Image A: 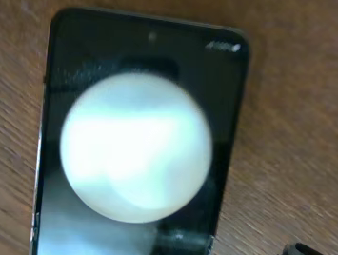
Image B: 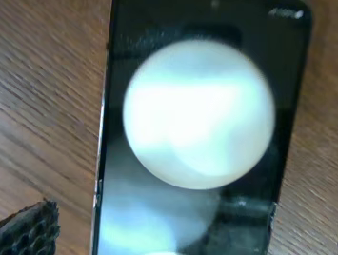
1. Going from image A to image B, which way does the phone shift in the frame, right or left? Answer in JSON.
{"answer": "right"}
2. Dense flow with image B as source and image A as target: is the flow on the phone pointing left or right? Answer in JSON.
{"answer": "left"}
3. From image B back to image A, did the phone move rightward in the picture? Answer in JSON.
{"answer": "no"}
